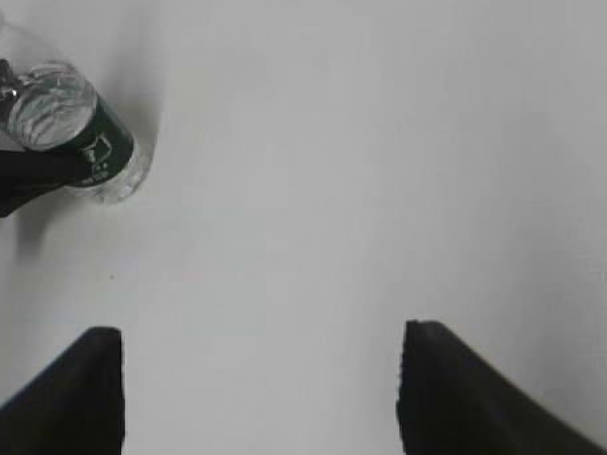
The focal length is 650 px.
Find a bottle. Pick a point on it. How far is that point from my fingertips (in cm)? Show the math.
Where the fingertips would meet: at (263, 373), depth: about 12.1 cm
Bottle: at (28, 87), depth: about 37.5 cm
Ahead = object depth - fingertip depth = 37.5 - 12.1 = 25.4 cm
Right of the fingertips: about -13.6 cm
Down from the fingertips: about -11.1 cm
Straight-line distance = sqrt(ahead^2 + right^2 + down^2) = sqrt(25.4^2 + (-13.6)^2 + (-11.1)^2) = 30.9 cm
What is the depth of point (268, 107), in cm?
48.0
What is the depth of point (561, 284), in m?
0.385
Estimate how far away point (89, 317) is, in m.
0.450
